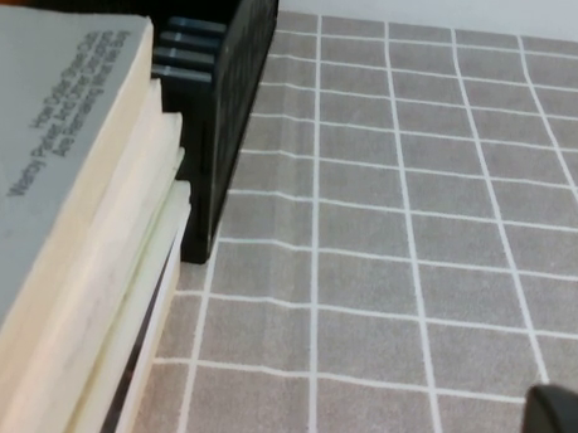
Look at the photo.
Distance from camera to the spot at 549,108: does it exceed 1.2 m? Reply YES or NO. NO
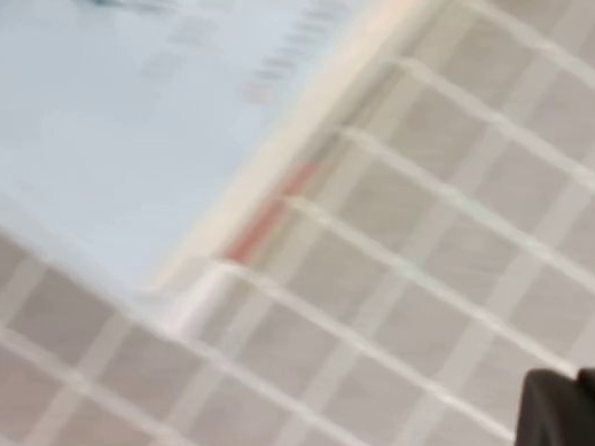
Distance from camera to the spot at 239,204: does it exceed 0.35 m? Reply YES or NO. NO
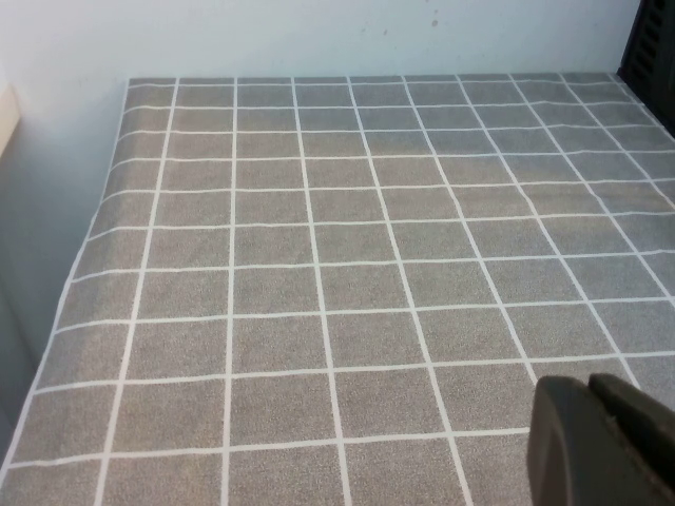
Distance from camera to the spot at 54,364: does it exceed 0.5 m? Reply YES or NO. NO
